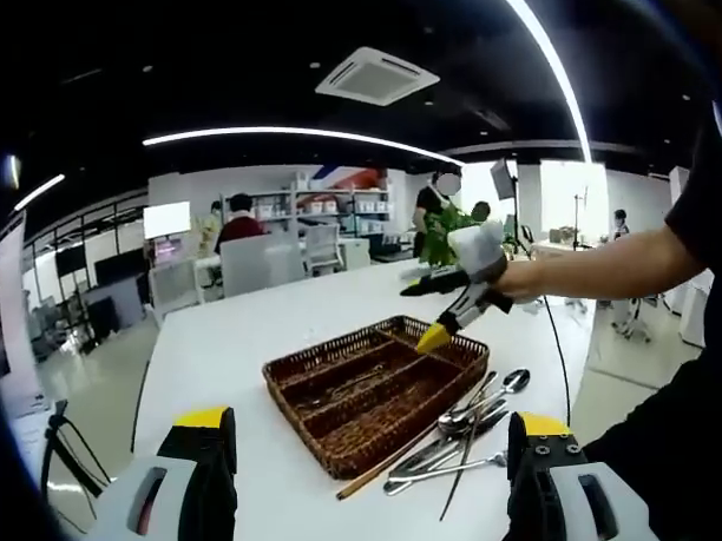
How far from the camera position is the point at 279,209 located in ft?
15.741

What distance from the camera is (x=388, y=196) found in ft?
18.028

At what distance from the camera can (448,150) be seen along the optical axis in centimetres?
448.7

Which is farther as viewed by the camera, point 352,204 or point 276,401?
point 352,204

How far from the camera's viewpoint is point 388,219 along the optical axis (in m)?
5.541

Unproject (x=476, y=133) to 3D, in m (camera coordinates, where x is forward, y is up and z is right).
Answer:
(3.512, 2.423, 1.923)

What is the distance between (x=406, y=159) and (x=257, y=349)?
18.743 ft

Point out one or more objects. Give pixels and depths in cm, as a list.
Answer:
- white table (220, 353): 54.0 cm

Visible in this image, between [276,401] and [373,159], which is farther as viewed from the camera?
[373,159]

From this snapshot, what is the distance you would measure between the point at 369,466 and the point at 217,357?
465 millimetres

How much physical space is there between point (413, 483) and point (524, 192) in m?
5.124

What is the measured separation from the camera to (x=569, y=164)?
9.740 feet

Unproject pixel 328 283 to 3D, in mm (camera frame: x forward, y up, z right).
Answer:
(1159, -60, -152)

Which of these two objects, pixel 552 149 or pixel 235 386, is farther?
pixel 552 149

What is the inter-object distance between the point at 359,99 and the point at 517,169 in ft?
11.407

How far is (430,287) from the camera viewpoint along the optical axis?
1.359 feet

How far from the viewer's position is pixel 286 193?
478.8 centimetres

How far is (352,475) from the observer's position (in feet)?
0.720
